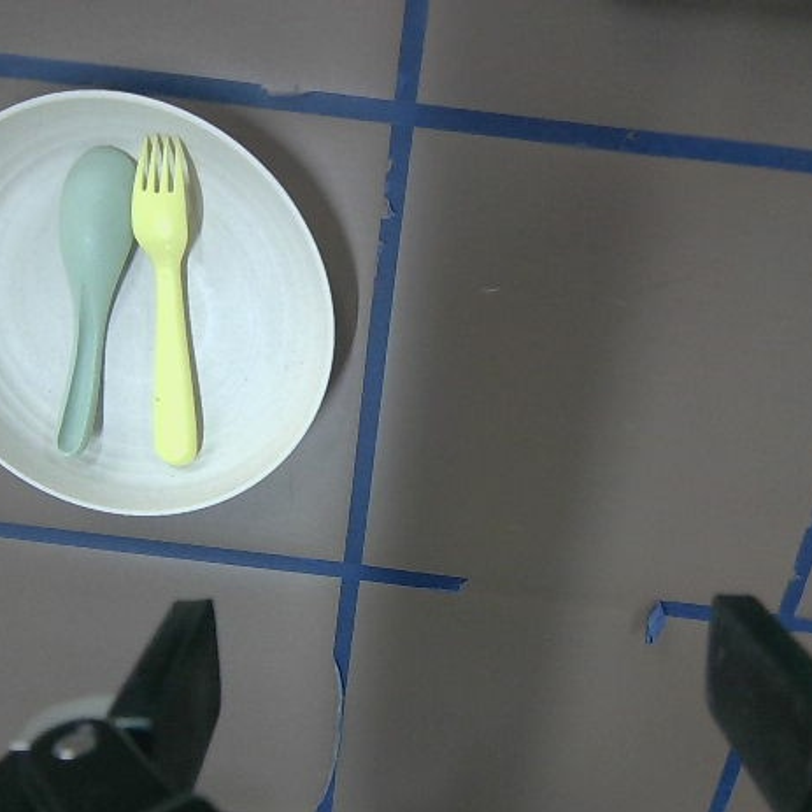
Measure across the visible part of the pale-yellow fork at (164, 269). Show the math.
Actual size: about 15.6 cm
Edges: (162, 135), (169, 463)
Size in the image = sqrt((169 - 162)^2 + (463 - 135)^2) = 328 px
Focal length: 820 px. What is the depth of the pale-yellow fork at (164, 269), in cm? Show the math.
Depth = focal length * actual size / size in the image = 820 * 15.6 / 328 = 39.0 cm
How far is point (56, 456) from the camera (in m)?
0.416
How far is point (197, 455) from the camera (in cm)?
41.7
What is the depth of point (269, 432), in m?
0.408
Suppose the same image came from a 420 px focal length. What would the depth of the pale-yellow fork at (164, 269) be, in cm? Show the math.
Depth = focal length * actual size / size in the image = 420 * 15.6 / 328 = 20.0 cm
